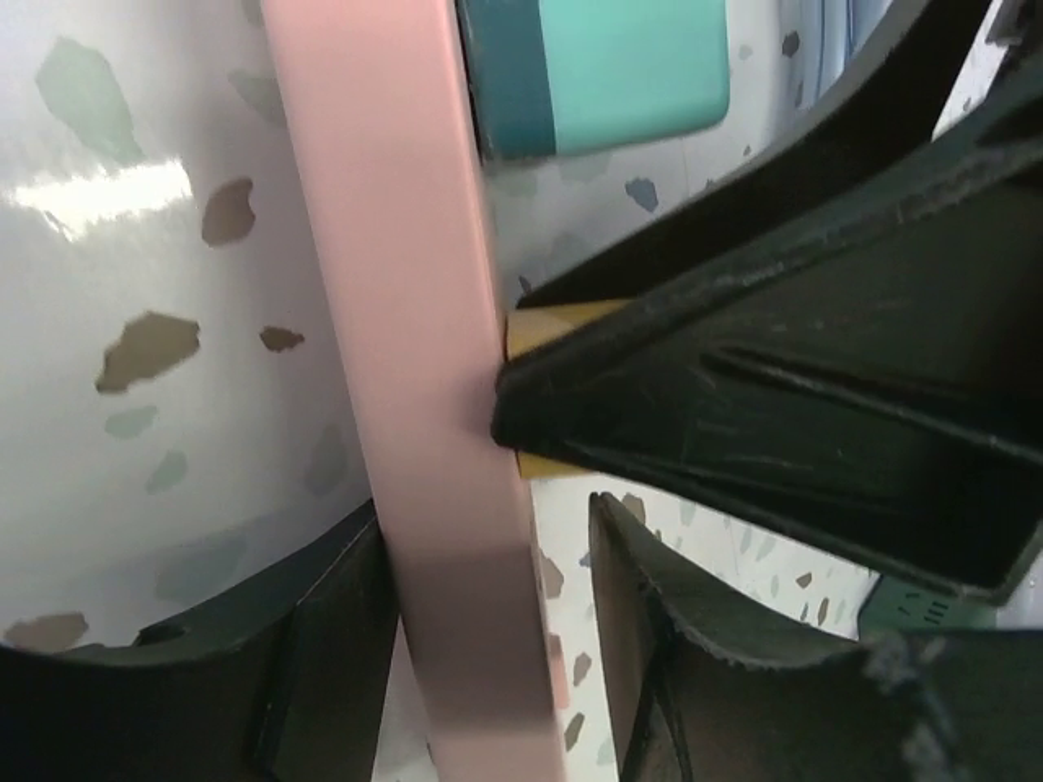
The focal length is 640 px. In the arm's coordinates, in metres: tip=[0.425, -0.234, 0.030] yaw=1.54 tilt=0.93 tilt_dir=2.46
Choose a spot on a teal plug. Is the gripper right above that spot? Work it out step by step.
Teal plug: pixel (574, 77)
Going straight down, the gripper lands at: (450, 482)
Offset right in the image ~ -0.009 m, after correcting for the viewing angle (in raw pixels, the point is right of the landing spot)
Offset up in the image ~ 0.084 m
Image right, in the arm's axes = (cos(yaw), sin(yaw)) = (cos(1.54), sin(1.54)) = (0.031, 1.000)
Image up, in the arm's axes = (-sin(yaw), cos(yaw)) = (-1.000, 0.031)
Move = offset right * image right + offset up * image up = -0.009 * (0.031, 1.000) + 0.084 * (-1.000, 0.031) = (-0.084, -0.006) m
New position = tip + move = (0.425, -0.234) + (-0.084, -0.006) = (0.341, -0.240) m
Length of the move = sqrt((-0.084)**2 + (-0.006)**2) = 0.084 m
Lined up (within 0.02 m)? 0.084 >= 0.02, so no
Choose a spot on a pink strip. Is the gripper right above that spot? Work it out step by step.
Pink strip: pixel (370, 72)
Going straight down, the gripper lands at: (450, 482)
Offset right in the image ~ -0.042 m
Offset up in the image ~ 0.079 m
Image right, in the arm's axes = (cos(yaw), sin(yaw)) = (cos(1.54), sin(1.54)) = (0.031, 1.000)
Image up, in the arm's axes = (-sin(yaw), cos(yaw)) = (-1.000, 0.031)
Move = offset right * image right + offset up * image up = -0.042 * (0.031, 1.000) + 0.079 * (-1.000, 0.031) = (-0.080, -0.040) m
New position = tip + move = (0.425, -0.234) + (-0.080, -0.040) = (0.345, -0.274) m
Length of the move = sqrt((-0.080)**2 + (-0.040)**2) = 0.089 m
Lined up (within 0.02 m)? 0.089 >= 0.02, so no
